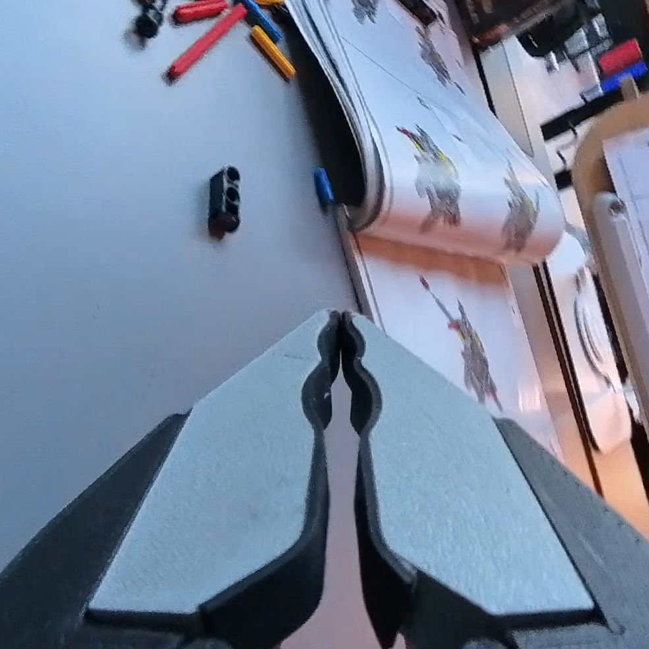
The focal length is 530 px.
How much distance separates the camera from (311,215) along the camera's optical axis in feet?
0.76

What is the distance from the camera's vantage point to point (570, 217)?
52.93 inches

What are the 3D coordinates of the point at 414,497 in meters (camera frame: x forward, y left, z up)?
(0.077, -0.014, -0.026)

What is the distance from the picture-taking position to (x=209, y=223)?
0.600ft

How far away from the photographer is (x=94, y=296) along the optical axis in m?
0.14

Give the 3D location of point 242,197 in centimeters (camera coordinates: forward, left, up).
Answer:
(20.1, 2.9, 4.5)

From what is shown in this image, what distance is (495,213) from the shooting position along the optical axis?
298 millimetres

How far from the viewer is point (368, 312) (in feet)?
0.78

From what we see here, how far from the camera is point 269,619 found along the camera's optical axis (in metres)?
0.07

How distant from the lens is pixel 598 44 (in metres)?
4.90

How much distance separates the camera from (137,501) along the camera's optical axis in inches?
3.05

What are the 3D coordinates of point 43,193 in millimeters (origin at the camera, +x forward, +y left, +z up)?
(144, 72, 33)
